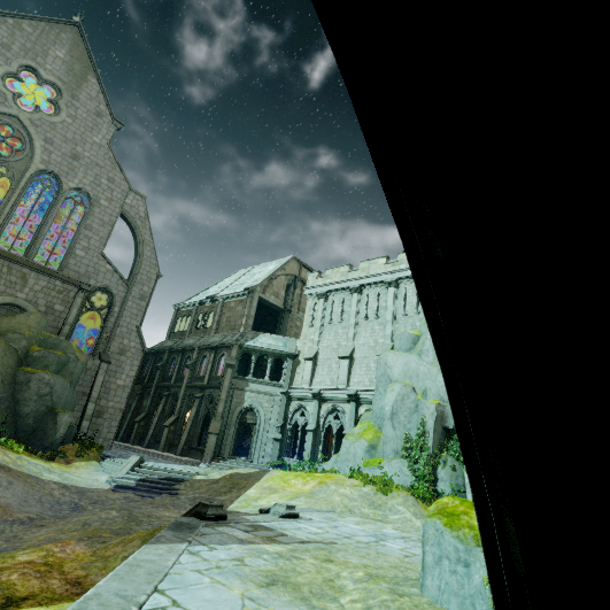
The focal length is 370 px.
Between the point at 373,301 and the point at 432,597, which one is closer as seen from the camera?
the point at 432,597

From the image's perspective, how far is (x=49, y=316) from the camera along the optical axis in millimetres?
25519

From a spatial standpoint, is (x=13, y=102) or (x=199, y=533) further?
(x=13, y=102)

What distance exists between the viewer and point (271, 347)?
31.3 meters

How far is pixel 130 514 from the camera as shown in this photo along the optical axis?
43.7 feet

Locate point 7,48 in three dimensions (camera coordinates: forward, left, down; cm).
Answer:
(2528, 2094, -1805)

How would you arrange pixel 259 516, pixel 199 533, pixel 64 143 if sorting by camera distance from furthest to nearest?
pixel 64 143 → pixel 259 516 → pixel 199 533

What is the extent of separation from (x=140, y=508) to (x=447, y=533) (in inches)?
533

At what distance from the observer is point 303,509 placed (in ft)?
46.6

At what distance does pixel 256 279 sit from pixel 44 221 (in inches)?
697

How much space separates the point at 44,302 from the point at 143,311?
6959 mm

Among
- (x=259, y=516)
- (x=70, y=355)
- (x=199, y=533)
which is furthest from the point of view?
(x=70, y=355)

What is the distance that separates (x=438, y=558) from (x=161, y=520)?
1067cm

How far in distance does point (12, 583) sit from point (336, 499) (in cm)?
1194

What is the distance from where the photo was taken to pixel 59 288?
85.7ft

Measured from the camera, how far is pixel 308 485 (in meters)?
17.9

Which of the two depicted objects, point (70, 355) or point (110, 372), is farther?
point (110, 372)

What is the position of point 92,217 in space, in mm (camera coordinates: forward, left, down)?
(28522, 16534, -6833)

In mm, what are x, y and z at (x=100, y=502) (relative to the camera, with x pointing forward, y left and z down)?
(16040, 8611, 8285)

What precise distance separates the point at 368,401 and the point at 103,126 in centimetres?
3016

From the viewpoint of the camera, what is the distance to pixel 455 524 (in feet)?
19.4

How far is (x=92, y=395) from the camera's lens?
26228 mm

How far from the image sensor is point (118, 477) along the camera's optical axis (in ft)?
62.3
